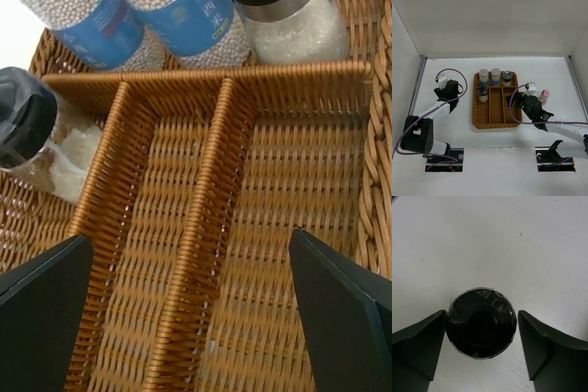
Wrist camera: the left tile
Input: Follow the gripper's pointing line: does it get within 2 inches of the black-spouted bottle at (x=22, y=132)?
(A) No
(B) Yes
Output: (A)
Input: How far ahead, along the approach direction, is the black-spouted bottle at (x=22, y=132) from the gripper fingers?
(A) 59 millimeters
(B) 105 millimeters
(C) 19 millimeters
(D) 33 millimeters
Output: (B)
